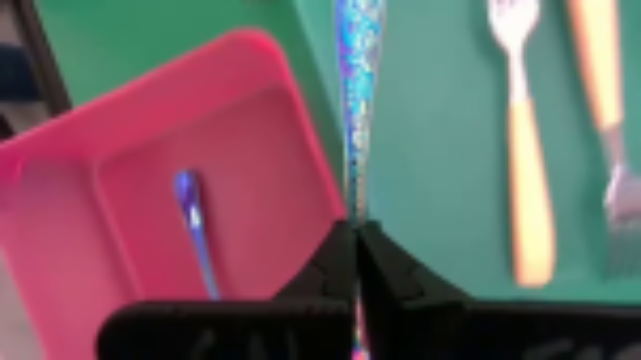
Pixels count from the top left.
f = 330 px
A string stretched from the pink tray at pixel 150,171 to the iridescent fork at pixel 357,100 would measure 187 millimeters.
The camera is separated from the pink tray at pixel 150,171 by 231 millimeters.
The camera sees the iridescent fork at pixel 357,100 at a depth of 100 millimeters.
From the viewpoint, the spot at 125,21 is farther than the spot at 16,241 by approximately 48 millimeters.
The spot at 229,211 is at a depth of 222 millimeters.
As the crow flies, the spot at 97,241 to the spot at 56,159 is 60 millimeters.
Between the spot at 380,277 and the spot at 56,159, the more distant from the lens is the spot at 56,159.
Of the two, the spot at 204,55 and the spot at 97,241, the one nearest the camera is the spot at 204,55.
